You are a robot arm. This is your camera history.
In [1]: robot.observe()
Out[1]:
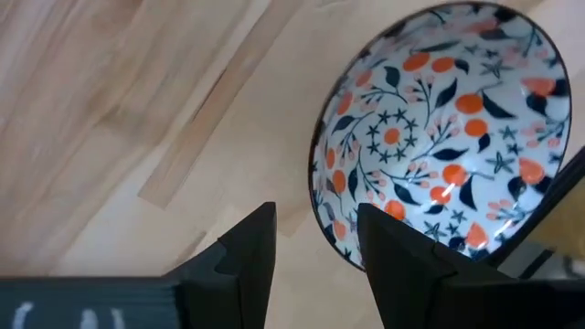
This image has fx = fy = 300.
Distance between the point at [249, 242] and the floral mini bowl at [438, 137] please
128 millimetres
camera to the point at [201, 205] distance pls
168 millimetres
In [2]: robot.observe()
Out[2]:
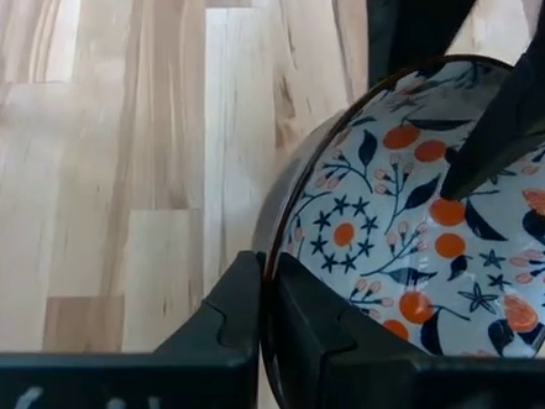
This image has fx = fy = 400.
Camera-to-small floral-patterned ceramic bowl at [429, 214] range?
165 millimetres
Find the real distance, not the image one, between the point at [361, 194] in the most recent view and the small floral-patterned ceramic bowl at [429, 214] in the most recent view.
34 millimetres
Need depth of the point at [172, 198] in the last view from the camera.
236 millimetres
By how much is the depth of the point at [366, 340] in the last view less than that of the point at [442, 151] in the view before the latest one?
96 millimetres
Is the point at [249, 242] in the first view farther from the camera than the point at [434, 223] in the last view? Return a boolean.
false
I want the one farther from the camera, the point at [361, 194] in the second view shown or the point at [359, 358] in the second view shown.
the point at [361, 194] in the second view shown
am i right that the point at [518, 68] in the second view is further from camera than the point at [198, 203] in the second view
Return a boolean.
false
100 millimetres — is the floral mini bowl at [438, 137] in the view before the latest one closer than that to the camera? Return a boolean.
false
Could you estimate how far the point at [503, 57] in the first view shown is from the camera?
127 millimetres
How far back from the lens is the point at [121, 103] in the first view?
141 millimetres
